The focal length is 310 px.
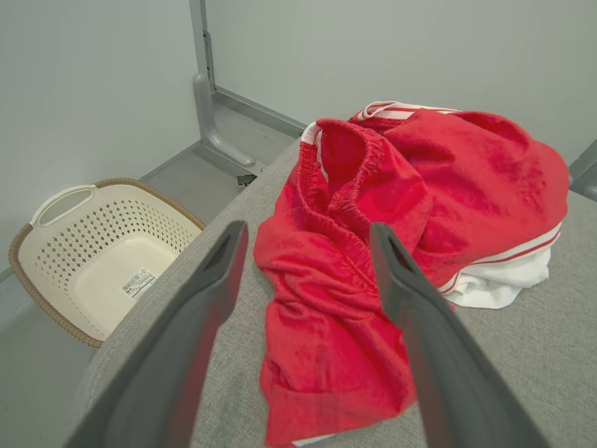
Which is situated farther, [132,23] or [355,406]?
[132,23]

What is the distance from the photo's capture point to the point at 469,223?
222 millimetres

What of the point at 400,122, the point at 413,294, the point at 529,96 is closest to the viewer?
the point at 413,294

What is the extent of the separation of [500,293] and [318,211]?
17.1cm

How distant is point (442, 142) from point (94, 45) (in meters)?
0.513

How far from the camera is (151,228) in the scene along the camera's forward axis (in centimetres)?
65.6

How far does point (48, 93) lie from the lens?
42.6 cm

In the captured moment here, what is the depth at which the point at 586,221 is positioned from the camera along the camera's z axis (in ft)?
1.116

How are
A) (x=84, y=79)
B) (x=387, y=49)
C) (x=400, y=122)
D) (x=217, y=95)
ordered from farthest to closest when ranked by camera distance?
(x=217, y=95) → (x=387, y=49) → (x=84, y=79) → (x=400, y=122)

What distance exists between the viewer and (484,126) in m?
0.257

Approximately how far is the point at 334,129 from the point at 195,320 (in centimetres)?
19.3

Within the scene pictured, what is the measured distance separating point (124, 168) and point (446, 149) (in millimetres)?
604

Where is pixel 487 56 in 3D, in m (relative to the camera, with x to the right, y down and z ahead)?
(0.363, -0.321, 0.563)

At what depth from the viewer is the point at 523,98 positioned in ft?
1.893

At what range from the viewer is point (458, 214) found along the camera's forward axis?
8.80 inches

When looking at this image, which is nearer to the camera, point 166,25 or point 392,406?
point 392,406

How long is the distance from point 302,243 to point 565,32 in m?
0.626

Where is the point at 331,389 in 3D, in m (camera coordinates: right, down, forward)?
(0.018, 0.090, 0.167)

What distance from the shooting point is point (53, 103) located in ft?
1.438

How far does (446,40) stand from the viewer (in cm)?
57.9

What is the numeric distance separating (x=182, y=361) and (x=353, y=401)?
129mm

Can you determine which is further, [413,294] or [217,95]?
[217,95]

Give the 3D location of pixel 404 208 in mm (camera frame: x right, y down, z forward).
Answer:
(76, -11, 218)
